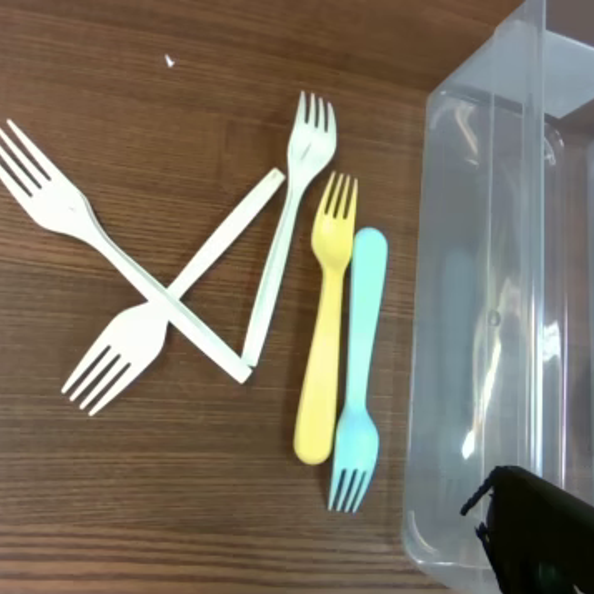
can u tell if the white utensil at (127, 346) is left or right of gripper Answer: left
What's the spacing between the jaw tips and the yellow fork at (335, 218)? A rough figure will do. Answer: 24cm
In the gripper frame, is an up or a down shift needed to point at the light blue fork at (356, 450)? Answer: down
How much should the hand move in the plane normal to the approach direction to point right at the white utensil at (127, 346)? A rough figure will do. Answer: 5cm left; 6cm down
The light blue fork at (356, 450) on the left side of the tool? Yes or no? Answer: no
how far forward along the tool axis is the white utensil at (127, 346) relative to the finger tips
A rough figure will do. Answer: 15cm
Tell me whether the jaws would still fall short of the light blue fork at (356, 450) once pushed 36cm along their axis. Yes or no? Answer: no
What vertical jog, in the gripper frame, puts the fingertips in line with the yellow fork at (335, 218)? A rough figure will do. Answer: 2cm down
